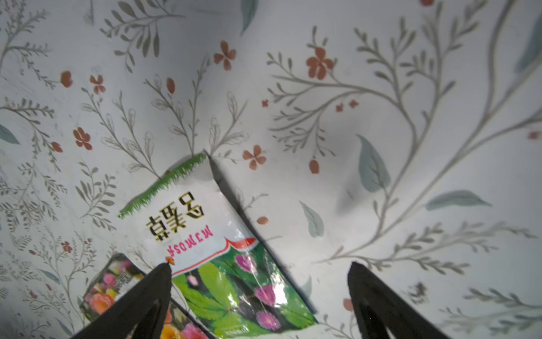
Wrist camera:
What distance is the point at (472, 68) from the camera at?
82 mm.

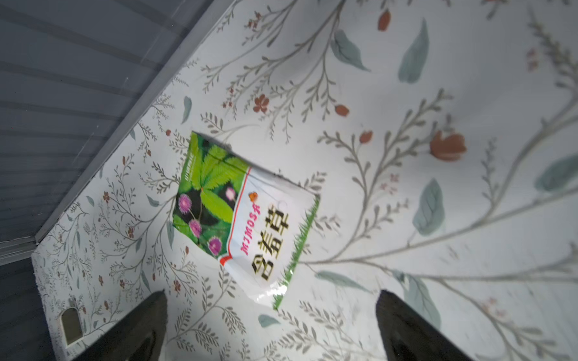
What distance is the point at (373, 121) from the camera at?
141 mm.

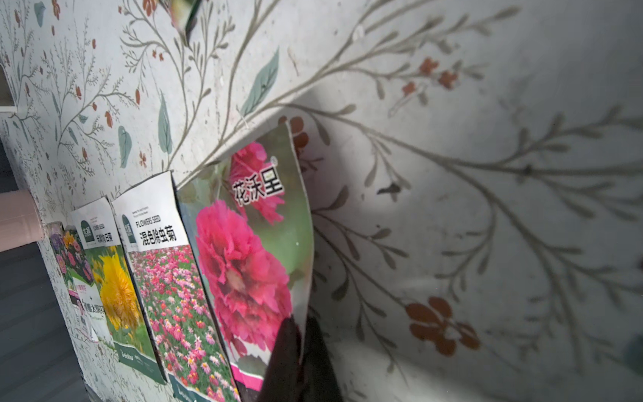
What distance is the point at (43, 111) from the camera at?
255 mm.

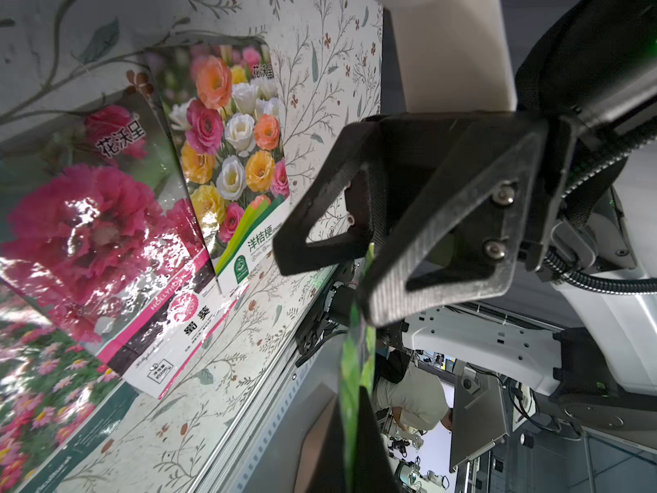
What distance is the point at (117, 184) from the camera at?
163 mm.

